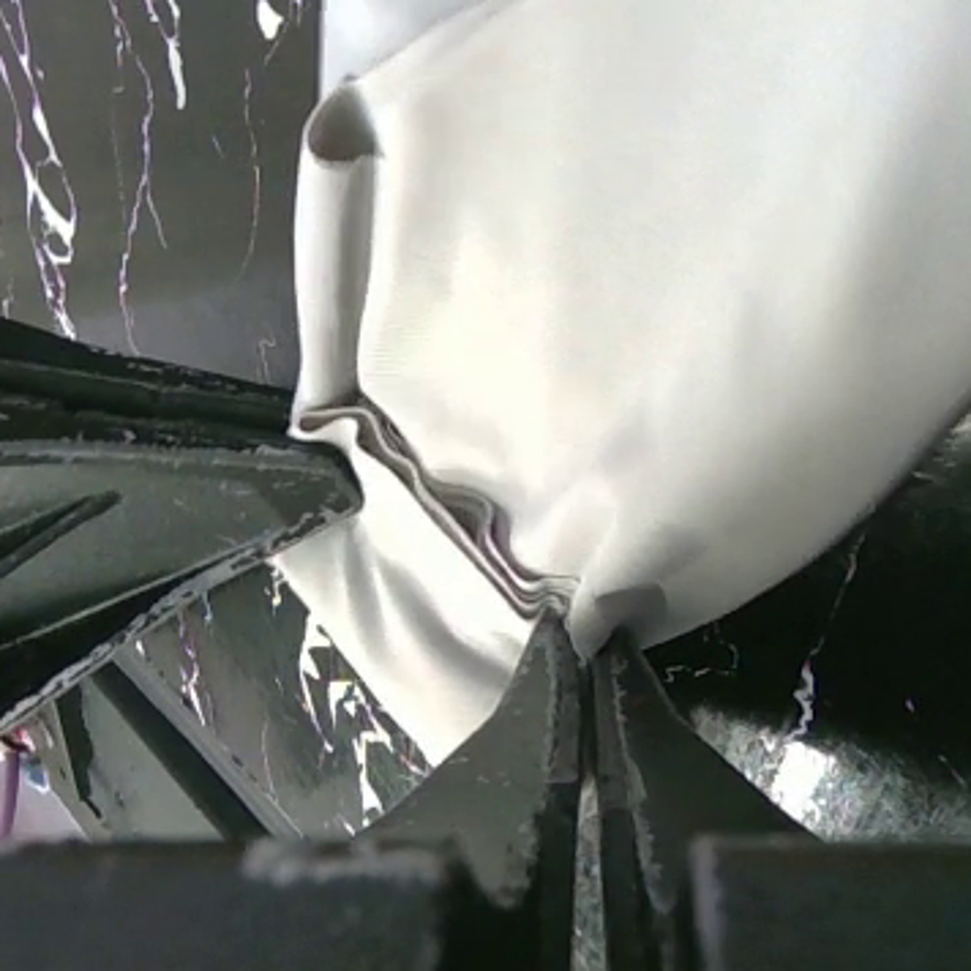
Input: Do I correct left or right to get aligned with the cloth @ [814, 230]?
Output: right
